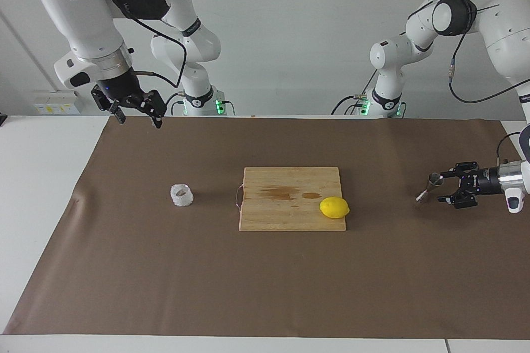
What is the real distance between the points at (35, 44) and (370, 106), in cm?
176.2
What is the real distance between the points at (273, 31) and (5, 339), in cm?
156.5
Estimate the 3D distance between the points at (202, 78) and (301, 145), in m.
0.48
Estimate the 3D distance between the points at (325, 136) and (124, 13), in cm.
79.6
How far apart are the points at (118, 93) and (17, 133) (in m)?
0.90
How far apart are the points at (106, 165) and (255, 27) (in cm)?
100.6
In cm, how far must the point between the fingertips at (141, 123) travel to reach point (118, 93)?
13.4
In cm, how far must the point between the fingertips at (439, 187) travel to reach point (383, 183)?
18.2
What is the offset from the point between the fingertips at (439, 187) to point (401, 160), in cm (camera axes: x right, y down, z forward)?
-4.8, -9.1, 17.9
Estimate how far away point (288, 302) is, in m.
0.83
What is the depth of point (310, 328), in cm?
79.3
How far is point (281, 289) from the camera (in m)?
0.85
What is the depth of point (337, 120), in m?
1.25
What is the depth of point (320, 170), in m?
1.07
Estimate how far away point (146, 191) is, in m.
1.03
